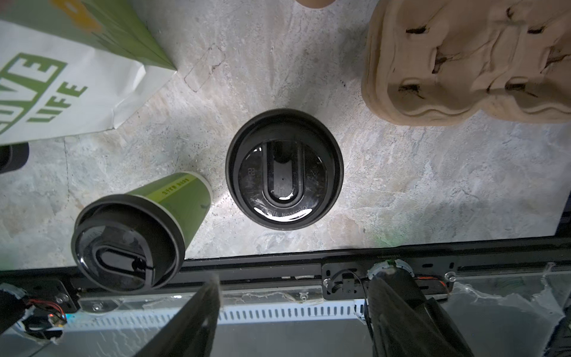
(1) If the image were flipped top-to-bottom, would the brown cup carrier lie to the right or left of the black sip lid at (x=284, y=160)?
Solution: right
(2) If the image centre were the origin and the x-axis pointed right, would the brown cup carrier's x value be positive or negative?
Solution: positive
(3) Sliding a ruler held flat across the picture from its bottom edge upward, which of the brown cup carrier or the black sip lid does the ruler reach first?
Solution: the black sip lid
